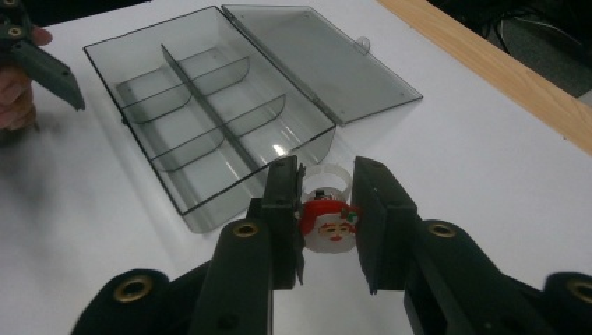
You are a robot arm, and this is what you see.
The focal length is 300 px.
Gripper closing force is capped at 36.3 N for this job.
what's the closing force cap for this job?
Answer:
36.3 N
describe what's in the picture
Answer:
A dark gripper holds a small ring-like item with a Santa face above a white table, with an open, empty divided plastic box behind it and part of a hand and another dark tool at the left edge.
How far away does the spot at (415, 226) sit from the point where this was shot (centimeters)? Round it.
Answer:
7cm.
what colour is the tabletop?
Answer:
The tabletop is white.
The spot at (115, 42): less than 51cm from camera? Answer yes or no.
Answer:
Yes.
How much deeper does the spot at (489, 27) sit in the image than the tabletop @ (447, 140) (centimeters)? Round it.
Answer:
122cm.
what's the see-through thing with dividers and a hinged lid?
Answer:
It's a plastic compartment box, sitting open.
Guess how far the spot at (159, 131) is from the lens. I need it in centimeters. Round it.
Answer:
26cm.
